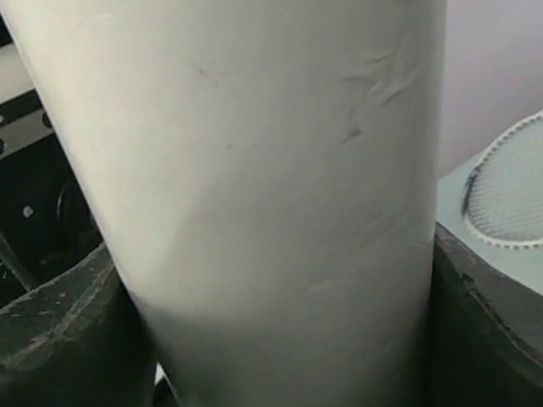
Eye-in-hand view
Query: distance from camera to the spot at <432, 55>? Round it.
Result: 8 centimetres
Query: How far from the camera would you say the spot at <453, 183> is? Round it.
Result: 77 centimetres
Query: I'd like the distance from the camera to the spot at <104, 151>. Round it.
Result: 8 centimetres
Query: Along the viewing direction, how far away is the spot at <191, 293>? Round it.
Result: 9 centimetres
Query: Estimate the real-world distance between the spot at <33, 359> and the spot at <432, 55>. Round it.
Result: 6 centimetres
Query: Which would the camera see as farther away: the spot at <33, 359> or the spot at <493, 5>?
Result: the spot at <493, 5>
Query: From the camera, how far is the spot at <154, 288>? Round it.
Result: 9 centimetres
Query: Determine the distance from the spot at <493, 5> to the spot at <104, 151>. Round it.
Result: 79 centimetres
